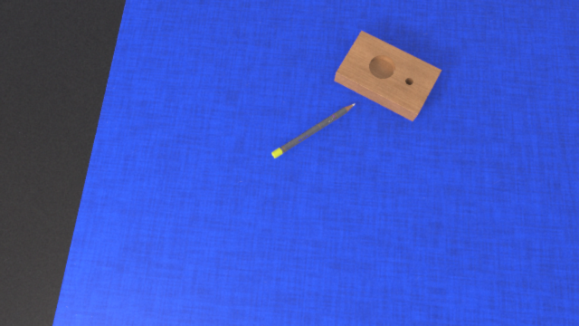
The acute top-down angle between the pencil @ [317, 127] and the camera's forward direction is 59 deg.
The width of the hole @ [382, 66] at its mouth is 36 mm.
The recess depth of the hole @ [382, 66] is 10 mm.
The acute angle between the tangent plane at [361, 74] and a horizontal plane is 0 deg.
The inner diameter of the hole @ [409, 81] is 11 mm.
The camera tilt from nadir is 15 deg.
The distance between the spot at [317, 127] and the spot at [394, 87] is 117 mm.
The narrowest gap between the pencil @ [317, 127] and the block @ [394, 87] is 19 mm.
